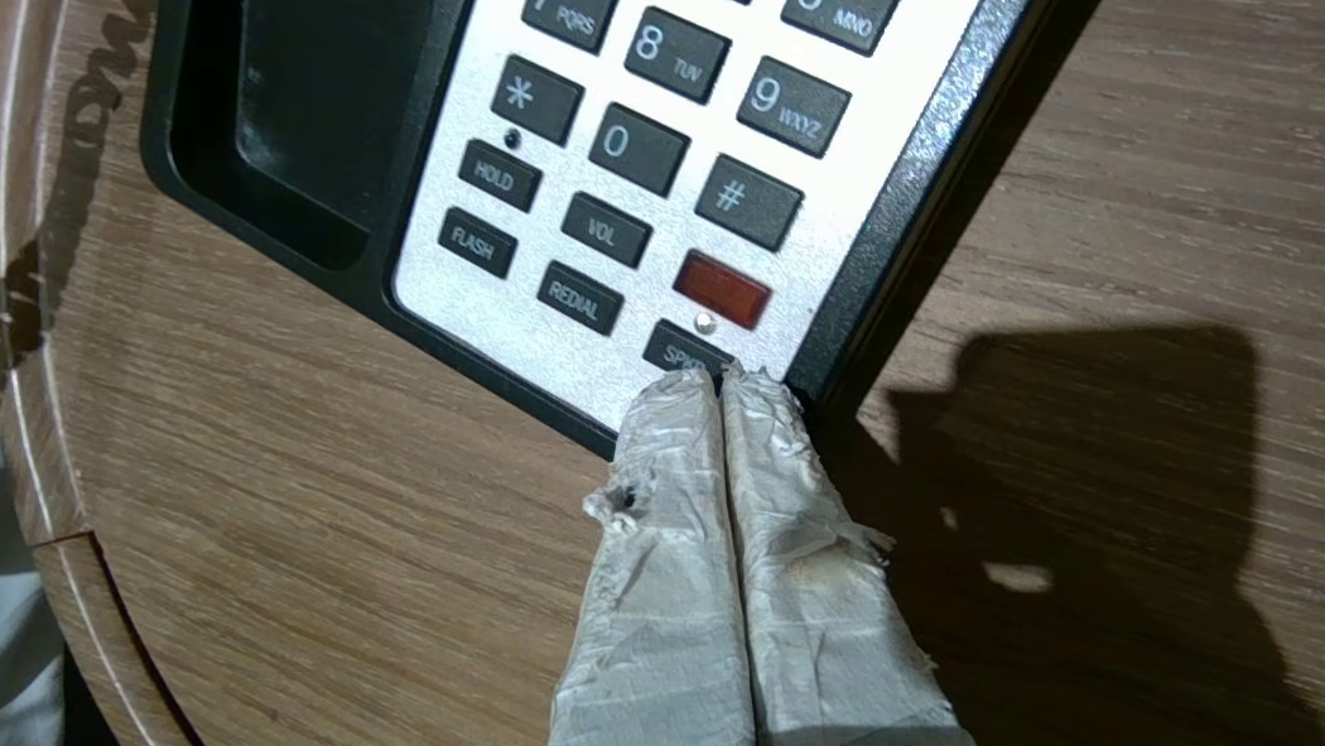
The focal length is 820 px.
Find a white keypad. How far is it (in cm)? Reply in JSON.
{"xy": [642, 152], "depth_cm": 12.6}
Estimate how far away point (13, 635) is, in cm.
53.7
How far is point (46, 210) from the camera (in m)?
0.209
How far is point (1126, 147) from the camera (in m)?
0.132
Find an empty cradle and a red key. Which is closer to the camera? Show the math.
Empty cradle: pixel (302, 115), depth ~ 16.0 cm
Red key: pixel (722, 288), depth ~ 12.6 cm
Compare the depths: 12.6 < 16.0
Closer: red key
